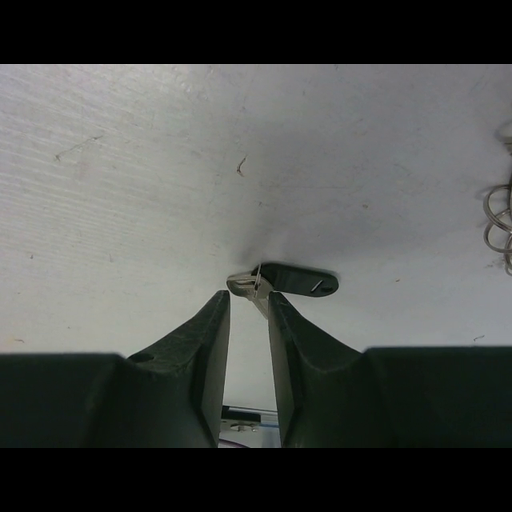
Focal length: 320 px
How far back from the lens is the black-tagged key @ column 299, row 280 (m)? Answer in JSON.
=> {"estimate_m": 0.167}
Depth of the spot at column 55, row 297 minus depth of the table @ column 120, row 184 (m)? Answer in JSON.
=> {"estimate_m": 0.064}
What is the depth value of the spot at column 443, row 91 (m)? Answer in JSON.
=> {"estimate_m": 0.096}
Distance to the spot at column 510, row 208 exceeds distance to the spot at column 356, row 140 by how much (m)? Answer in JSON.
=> {"estimate_m": 0.022}
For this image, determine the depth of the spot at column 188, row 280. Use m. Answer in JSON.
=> {"estimate_m": 0.173}
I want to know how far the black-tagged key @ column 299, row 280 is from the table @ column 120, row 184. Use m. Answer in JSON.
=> {"estimate_m": 0.097}
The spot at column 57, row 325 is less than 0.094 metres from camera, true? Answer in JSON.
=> {"estimate": false}
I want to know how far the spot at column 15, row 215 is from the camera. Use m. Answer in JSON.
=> {"estimate_m": 0.134}
